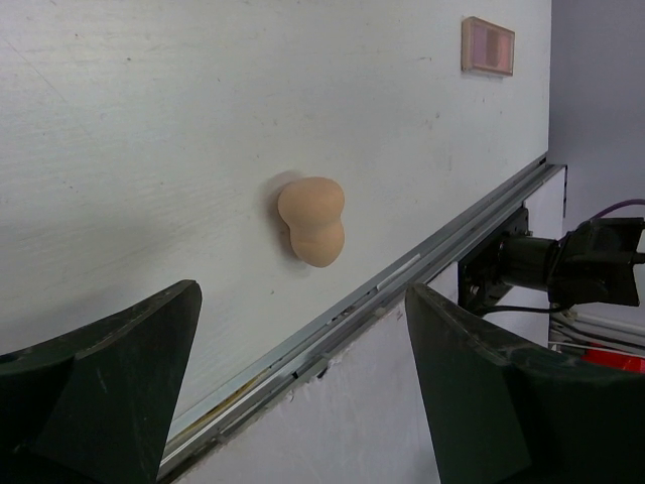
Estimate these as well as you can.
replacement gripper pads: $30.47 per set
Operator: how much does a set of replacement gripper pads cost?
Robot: a set costs $30.47.
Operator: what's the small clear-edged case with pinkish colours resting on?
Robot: on the white tabletop
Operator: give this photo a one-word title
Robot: reaching
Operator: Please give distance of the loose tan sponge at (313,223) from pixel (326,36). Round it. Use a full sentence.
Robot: The loose tan sponge at (313,223) and pixel (326,36) sit about 12 centimetres from each other.
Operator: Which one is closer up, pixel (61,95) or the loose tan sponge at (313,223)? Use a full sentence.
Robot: In the comparison between pixel (61,95) and the loose tan sponge at (313,223), the closer to the camera is pixel (61,95).
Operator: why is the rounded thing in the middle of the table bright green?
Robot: it's not green, it's tan
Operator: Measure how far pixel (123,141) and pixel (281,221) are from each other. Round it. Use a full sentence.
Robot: Between pixel (123,141) and pixel (281,221), the distance is 10 centimetres.
